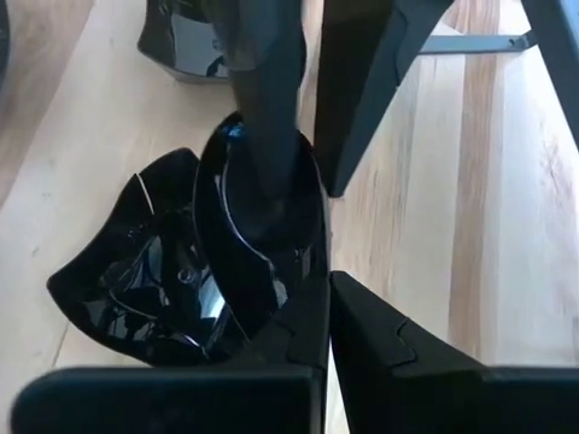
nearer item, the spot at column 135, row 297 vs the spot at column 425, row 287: spot at column 135, row 297
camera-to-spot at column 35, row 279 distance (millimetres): 181
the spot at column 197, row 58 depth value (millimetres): 221
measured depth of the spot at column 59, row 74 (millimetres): 207
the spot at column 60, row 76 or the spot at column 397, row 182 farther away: spot at column 397, row 182
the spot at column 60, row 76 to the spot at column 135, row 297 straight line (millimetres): 124
